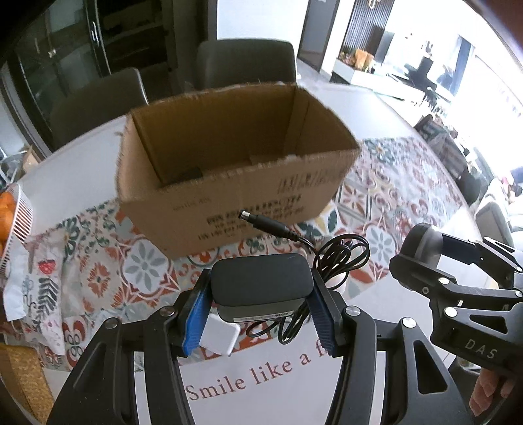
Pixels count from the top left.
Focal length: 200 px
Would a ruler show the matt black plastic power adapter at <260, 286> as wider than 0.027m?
Yep.
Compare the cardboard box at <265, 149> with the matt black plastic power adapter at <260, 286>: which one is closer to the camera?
The matt black plastic power adapter.
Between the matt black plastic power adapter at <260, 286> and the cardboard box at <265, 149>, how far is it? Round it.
About 28cm.
